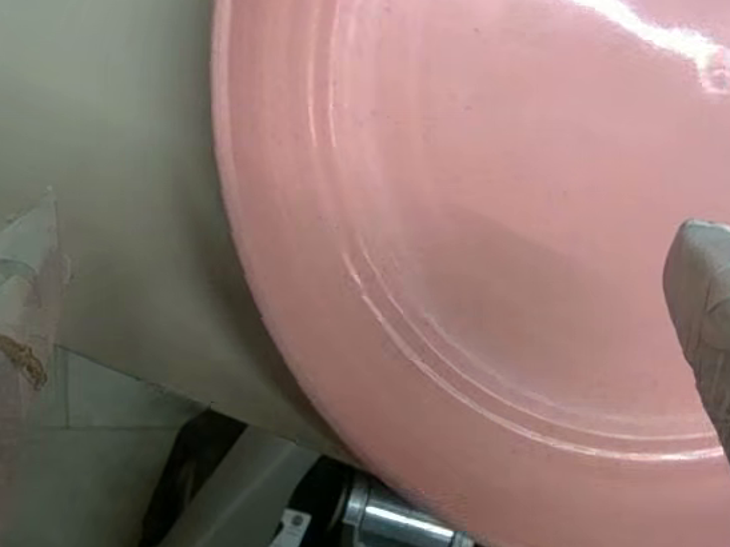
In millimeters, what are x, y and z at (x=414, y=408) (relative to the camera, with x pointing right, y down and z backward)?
(9, 28, -176)

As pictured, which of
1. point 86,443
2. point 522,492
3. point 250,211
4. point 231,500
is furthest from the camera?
point 86,443

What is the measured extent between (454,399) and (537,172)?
1.96 inches

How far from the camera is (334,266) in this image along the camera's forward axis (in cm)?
17.1

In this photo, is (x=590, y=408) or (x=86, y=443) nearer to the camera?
(x=590, y=408)

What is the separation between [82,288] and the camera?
0.17m

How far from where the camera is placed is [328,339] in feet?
0.54

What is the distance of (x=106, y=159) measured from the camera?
164 millimetres

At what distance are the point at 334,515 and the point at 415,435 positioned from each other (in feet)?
2.91

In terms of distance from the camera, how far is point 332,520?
1023mm

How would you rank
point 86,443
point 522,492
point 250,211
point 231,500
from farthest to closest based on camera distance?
point 86,443 > point 231,500 > point 522,492 > point 250,211

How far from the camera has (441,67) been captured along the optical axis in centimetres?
17.0

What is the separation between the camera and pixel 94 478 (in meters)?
1.17

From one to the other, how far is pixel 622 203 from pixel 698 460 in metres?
0.06

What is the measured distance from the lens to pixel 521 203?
182 millimetres

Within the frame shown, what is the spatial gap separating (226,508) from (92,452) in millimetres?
316

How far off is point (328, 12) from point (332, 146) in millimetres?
25

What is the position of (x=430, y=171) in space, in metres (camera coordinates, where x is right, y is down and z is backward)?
(0.012, -0.020, -0.176)

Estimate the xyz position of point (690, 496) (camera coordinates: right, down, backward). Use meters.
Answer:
(0.070, 0.049, -0.192)

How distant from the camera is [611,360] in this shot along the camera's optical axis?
19.6cm

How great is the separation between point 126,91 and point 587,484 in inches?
4.94

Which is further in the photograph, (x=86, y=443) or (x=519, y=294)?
(x=86, y=443)
